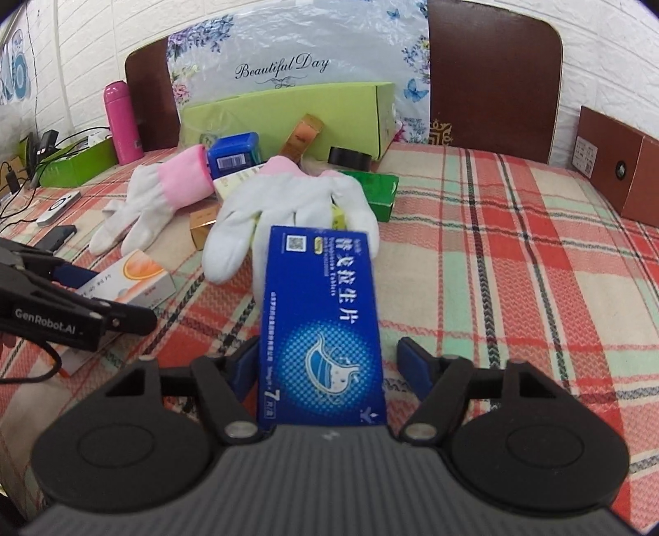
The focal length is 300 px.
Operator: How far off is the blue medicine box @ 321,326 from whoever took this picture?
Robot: Close to 4.9 inches.
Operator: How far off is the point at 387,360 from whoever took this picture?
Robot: Close to 6.3 inches.
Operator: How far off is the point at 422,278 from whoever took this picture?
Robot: Close to 8.3 inches.
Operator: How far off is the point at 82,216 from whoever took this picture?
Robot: Close to 13.7 inches.
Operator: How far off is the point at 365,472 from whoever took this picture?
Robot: Close to 1.8 inches.
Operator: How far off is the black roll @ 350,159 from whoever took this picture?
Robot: Close to 12.0 inches.
